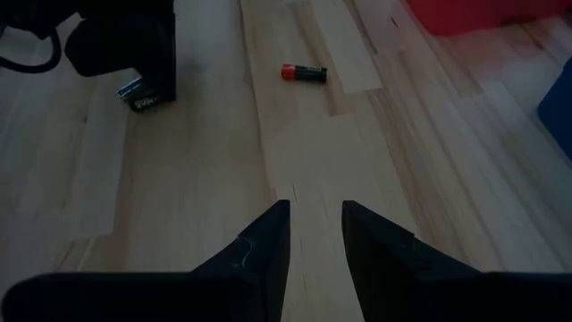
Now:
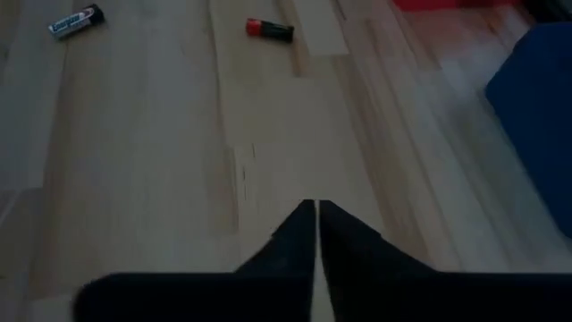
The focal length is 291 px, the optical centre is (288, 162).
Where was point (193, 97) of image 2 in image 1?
[237, 143]
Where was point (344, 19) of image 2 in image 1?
[376, 53]
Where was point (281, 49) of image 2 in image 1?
[316, 90]
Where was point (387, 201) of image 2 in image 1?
[435, 237]
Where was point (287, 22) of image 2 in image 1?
[320, 63]
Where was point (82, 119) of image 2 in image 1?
[143, 170]
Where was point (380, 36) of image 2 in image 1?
[414, 65]
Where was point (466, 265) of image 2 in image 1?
hidden
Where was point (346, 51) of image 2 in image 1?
[380, 85]
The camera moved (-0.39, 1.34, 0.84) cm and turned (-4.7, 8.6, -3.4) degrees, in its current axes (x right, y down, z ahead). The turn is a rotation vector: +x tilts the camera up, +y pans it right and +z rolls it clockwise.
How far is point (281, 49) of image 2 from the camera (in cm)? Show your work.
Same point in image 1: (316, 90)
Lens distortion: small
Corrected for the turn = (316, 90) rotated by (4.7, -8.6, 3.4) degrees = (277, 65)
Disparity in y = 65 - 49 = 16 px
Pixels from centre = 65 - 162 = -97 px
Depth = (focal length * move down - pixels from centre * move ahead) / disparity = (291 * 1.34 - (-97) * 0.84) / 16 = (389.94 - (-81.48)) / 16 = 471.42 / 16 = 29.5 cm
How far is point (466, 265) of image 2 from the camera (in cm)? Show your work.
Same point in image 1: hidden, so can't triangulate
Depth: about 21.6 cm
